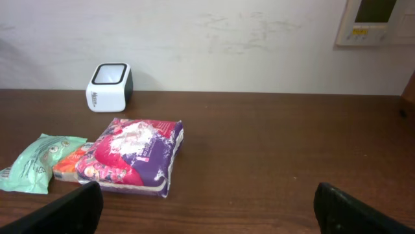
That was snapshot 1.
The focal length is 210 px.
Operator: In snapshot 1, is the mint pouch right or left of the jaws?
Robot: left
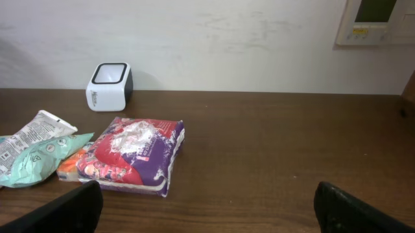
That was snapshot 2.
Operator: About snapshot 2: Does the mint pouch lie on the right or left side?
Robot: left
